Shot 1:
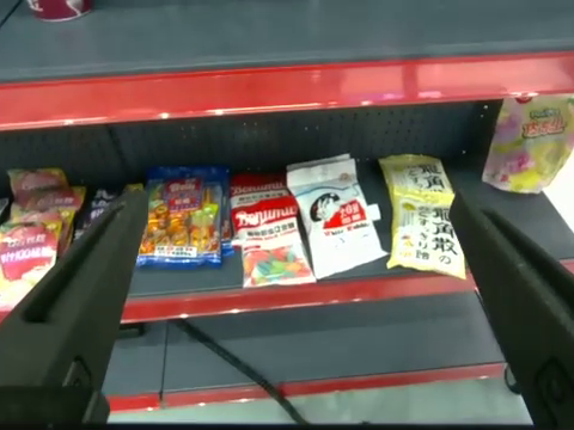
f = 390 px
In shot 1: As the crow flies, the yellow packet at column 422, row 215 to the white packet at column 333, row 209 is 17.5 centimeters.
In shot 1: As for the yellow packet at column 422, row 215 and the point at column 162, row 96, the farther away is the yellow packet at column 422, row 215.
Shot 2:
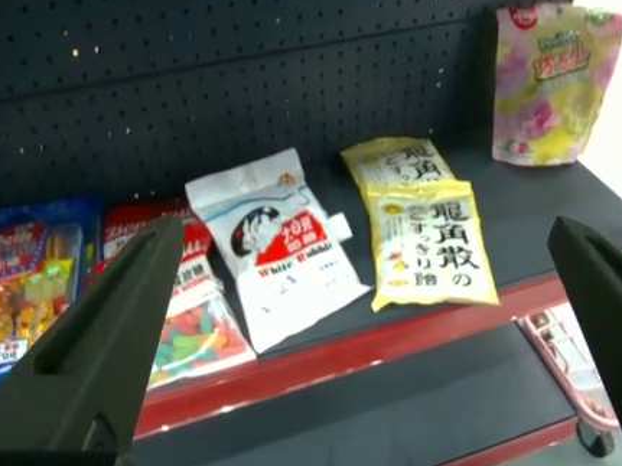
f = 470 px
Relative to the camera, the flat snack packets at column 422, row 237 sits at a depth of 54.0 centimeters.
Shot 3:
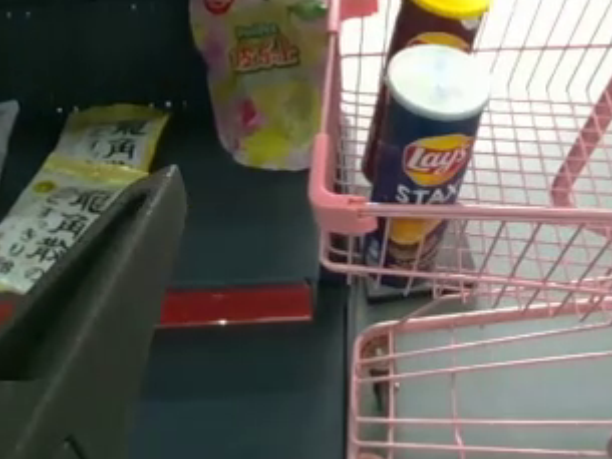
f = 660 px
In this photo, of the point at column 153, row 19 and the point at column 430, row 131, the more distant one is the point at column 153, row 19.
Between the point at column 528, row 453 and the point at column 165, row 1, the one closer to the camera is the point at column 165, row 1.
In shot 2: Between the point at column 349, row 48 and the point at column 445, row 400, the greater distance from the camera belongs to the point at column 445, row 400.
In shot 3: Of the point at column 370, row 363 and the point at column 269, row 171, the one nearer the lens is the point at column 269, row 171.
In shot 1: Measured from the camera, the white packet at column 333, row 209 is 73.3 centimeters away.
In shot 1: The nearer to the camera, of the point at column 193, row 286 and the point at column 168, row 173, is the point at column 193, row 286.
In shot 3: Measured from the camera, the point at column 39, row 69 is 86.9 centimeters away.
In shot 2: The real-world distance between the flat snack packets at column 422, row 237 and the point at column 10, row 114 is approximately 47.6 centimeters.
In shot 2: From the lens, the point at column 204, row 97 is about 58.5 centimeters away.
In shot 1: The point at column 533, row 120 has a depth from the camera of 76.0 centimeters.
